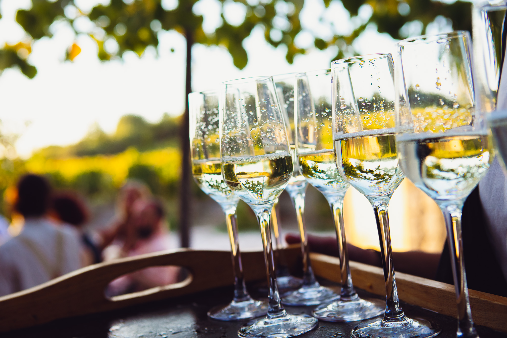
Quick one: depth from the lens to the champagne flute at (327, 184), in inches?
23.5 in
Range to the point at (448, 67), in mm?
449 mm
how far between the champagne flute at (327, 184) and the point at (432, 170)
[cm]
16.0 cm
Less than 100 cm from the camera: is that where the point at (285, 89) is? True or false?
true
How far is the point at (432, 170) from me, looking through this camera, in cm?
44.7 cm
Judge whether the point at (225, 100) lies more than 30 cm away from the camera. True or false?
true
